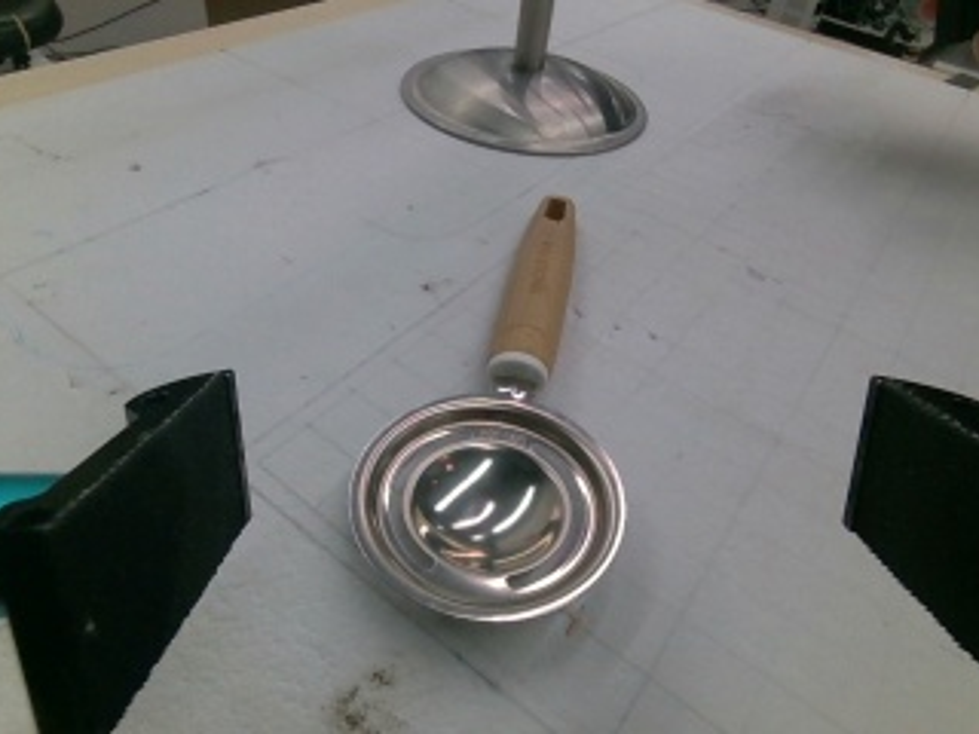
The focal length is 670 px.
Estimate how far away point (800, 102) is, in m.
0.453
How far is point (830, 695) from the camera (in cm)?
16.1
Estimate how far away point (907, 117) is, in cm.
45.7
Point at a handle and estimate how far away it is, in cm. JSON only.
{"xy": [530, 316], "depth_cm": 22.2}
